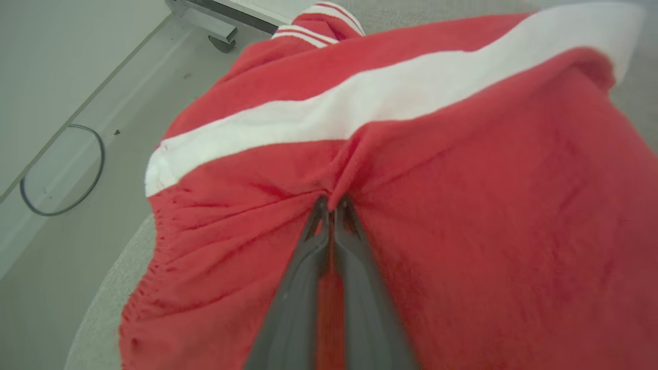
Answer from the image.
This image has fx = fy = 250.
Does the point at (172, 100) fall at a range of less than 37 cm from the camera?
No.

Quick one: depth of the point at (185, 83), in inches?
27

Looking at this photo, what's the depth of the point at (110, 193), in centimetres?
65

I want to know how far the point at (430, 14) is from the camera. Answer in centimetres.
20

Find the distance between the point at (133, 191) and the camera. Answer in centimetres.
64

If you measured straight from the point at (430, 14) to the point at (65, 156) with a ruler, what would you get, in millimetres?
963

